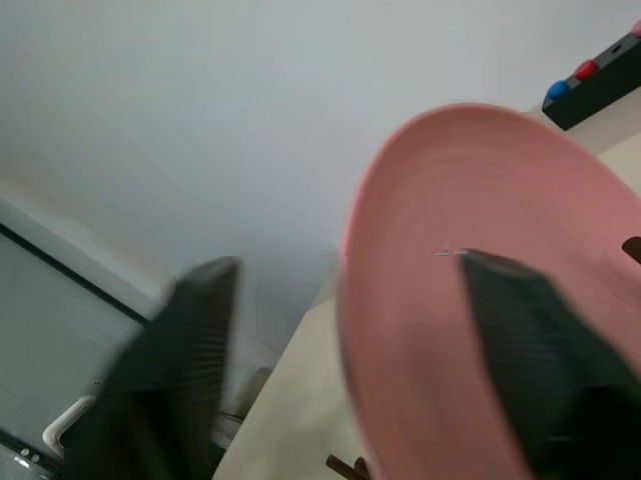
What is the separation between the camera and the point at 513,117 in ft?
0.578

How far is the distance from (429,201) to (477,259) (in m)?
0.060

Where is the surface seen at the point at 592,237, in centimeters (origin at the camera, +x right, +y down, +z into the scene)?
(12.7, -0.1, 18.0)

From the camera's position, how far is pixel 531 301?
0.075m

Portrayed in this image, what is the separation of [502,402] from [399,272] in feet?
0.178

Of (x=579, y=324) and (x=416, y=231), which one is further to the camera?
(x=416, y=231)

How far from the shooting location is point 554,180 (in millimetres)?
185

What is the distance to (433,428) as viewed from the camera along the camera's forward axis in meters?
0.090

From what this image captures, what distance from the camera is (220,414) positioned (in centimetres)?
8.1

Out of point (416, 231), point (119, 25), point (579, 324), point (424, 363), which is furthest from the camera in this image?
point (119, 25)

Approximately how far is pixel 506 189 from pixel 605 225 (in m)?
0.051

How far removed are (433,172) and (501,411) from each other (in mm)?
100

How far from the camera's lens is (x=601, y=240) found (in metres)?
0.178

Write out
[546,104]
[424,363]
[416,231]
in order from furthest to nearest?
1. [546,104]
2. [416,231]
3. [424,363]

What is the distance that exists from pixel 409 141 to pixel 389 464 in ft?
0.342

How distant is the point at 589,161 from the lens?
18.8cm

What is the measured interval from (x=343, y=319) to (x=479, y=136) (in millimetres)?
116

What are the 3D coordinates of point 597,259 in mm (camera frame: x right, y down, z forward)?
(128, 9, 177)

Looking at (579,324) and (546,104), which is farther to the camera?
(546,104)

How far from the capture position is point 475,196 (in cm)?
16.7

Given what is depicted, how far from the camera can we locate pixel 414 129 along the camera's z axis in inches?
5.61

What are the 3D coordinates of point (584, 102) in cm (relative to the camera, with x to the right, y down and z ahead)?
(32.1, -16.4, 46.4)

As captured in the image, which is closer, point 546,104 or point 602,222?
point 602,222
